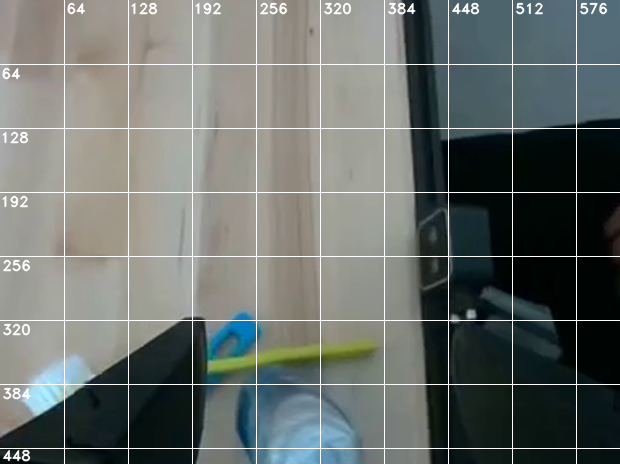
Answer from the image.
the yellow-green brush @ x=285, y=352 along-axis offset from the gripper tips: 225 mm
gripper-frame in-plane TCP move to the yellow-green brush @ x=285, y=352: left: 11 mm / down: 136 mm
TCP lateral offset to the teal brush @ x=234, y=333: left: 47 mm
